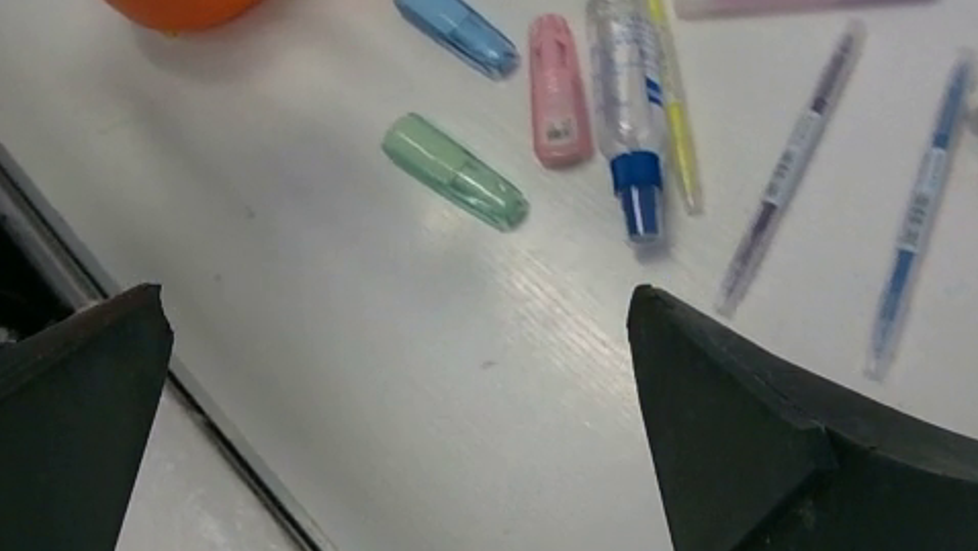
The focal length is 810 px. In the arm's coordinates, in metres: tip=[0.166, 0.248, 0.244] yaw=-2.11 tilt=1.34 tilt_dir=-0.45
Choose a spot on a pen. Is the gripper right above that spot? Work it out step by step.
Pen: at (929, 183)
Spot straight below the gripper: (600, 467)
Gap right in the image ~ 0.148 m
Gap up in the image ~ 0.109 m
Image right, in the arm's axes = (cos(yaw), sin(yaw)) = (cos(-2.11), sin(-2.11)) = (-0.513, -0.858)
Image up, in the arm's axes = (-sin(yaw), cos(yaw)) = (0.858, -0.513)
Move = gap right * image right + gap up * image up = 0.148 * (-0.513, -0.858) + 0.109 * (0.858, -0.513) = (0.018, -0.183) m
New position = tip + move = (0.166, 0.248) + (0.018, -0.183) = (0.184, 0.065) m
Distance to move = sqrt(0.018**2 + (-0.183)**2) = 0.184 m
Lined up (within 0.02 m)? 0.184 >= 0.02, so no
